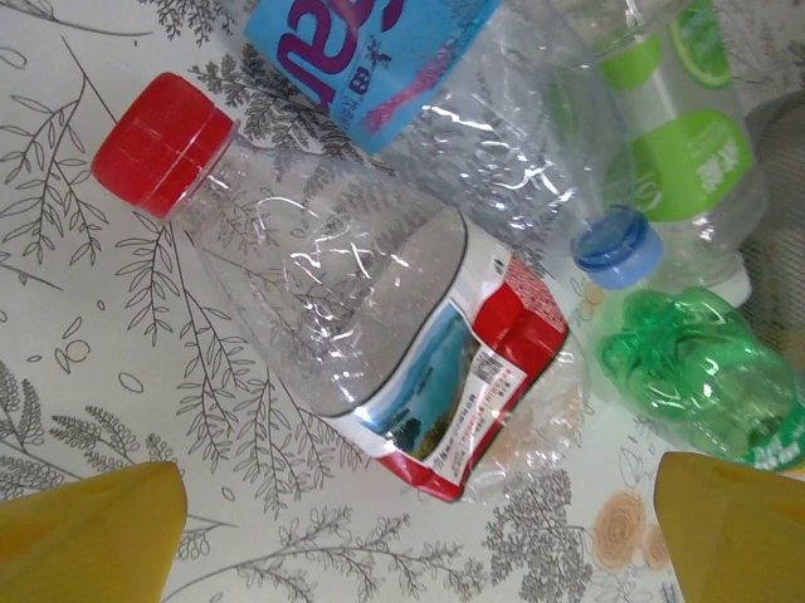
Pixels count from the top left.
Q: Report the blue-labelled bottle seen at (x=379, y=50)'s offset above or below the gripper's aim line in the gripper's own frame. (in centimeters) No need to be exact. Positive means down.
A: -8
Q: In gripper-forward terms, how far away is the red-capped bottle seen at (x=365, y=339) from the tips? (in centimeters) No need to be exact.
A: 6
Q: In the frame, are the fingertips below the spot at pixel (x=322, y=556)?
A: no
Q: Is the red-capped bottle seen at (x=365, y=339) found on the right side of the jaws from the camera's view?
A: no
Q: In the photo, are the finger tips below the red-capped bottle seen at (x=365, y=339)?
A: yes
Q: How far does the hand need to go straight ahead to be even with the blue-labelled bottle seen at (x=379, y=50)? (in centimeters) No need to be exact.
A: 7
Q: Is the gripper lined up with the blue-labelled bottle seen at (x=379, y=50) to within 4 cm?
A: no
